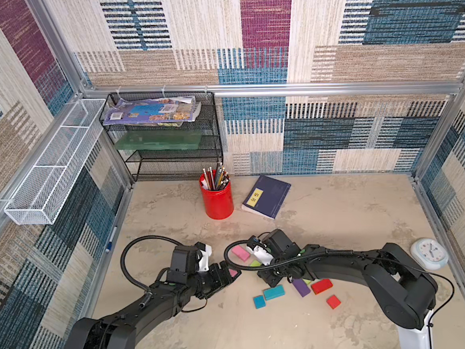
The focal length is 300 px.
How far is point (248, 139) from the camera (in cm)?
113.8
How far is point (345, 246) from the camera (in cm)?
100.4
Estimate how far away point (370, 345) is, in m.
0.83
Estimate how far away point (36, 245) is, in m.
0.76
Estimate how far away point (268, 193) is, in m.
1.17
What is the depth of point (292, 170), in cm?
126.7
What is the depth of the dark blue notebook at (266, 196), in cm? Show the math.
Opposite edges: (249, 188), (284, 203)
Physical span ≈ 15.0 cm
Span in the image = √((284 − 249)² + (203 − 188)²) = 38 px
Depth = focal length × physical span / span in the image = 300 × 15.0 / 38 = 118.4 cm
